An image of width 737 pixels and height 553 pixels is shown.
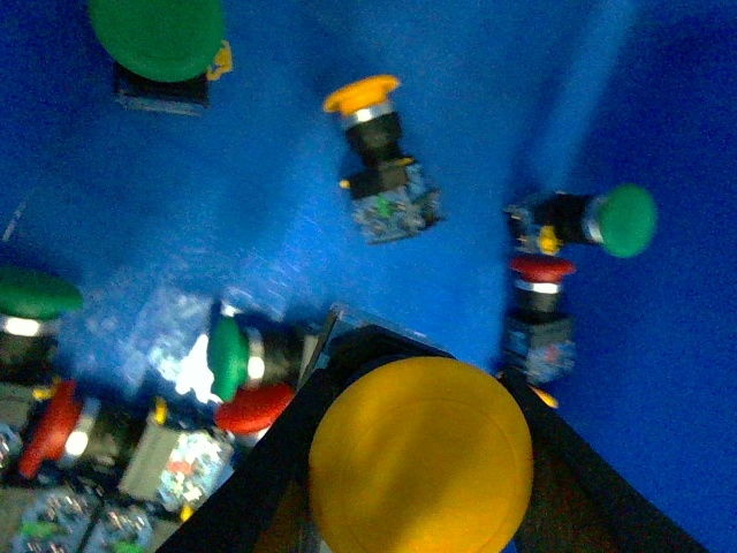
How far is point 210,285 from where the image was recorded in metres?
0.21

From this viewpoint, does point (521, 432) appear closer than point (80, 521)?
Yes

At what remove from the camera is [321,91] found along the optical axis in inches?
8.98

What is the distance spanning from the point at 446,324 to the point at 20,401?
20.1 cm

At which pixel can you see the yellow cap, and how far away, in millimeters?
(419, 455), 75 millimeters

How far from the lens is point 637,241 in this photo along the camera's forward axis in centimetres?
23.1

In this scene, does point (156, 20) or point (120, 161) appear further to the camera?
point (120, 161)

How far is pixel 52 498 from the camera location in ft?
0.56

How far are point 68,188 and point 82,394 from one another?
3.35 inches

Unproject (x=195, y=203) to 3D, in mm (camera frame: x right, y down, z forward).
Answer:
(-78, -37, 207)

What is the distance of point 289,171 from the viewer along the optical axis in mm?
224

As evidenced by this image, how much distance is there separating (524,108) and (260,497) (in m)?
0.28

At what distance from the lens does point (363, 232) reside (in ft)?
0.80

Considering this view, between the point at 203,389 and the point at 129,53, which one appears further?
the point at 203,389

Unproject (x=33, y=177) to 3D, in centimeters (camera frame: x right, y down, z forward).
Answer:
(-13.1, -4.2, 17.9)

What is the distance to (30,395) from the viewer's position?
0.17 m

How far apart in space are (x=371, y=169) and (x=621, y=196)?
0.405 feet

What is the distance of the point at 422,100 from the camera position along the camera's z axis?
25.1cm
